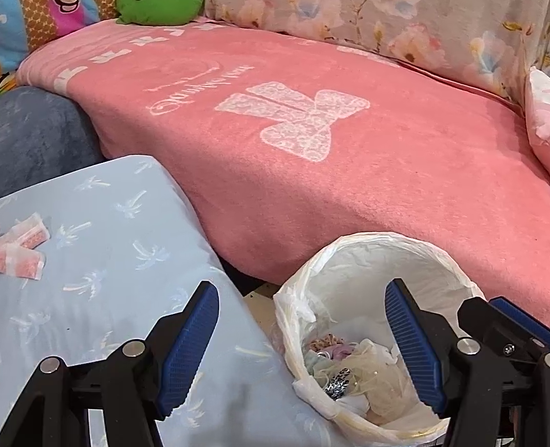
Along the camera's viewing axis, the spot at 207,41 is 31.7 in out.
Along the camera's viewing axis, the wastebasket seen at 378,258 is 15.7 in out.
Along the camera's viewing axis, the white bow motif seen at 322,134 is 19.0 in out.
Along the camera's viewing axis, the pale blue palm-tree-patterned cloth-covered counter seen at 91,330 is 10.6 in out.
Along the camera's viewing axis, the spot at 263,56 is 28.4 in out.
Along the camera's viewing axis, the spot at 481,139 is 21.4 in out.
